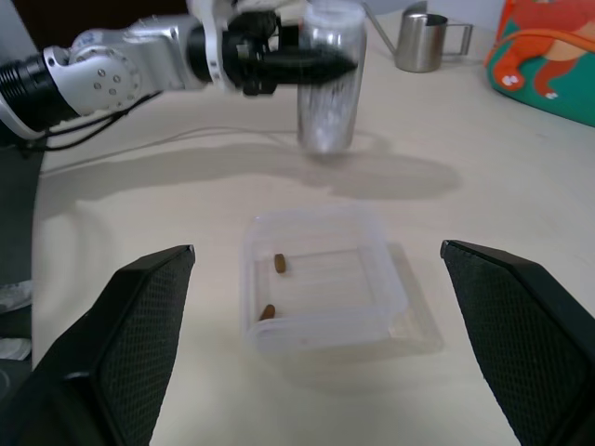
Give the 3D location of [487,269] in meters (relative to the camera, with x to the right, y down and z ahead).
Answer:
(0.043, 0.011, 0.082)

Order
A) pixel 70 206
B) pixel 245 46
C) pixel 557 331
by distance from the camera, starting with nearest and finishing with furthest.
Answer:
pixel 557 331
pixel 245 46
pixel 70 206

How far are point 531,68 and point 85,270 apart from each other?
58.5cm

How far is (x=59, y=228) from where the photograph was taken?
375mm

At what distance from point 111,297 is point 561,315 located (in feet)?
0.264

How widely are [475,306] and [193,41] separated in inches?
11.87

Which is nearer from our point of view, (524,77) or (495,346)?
(495,346)

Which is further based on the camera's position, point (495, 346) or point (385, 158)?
point (385, 158)

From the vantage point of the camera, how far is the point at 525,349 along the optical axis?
6.8 centimetres

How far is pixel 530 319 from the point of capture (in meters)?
0.067

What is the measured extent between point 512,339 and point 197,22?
325 mm

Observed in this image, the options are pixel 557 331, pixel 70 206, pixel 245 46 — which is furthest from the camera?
pixel 70 206

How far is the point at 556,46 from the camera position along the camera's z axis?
1.504ft

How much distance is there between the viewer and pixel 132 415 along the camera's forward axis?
0.208ft

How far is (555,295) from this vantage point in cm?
6.7

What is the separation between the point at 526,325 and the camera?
0.223 feet

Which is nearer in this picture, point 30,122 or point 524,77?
point 30,122

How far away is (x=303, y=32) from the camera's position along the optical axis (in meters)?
0.299

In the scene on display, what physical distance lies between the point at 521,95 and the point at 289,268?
43.0 cm

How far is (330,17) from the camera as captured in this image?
288mm

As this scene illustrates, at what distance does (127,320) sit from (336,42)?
0.927ft

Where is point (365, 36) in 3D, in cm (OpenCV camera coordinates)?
(5.9, -15.2, 29.9)

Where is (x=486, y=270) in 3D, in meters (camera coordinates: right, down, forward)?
(0.043, 0.011, 0.082)
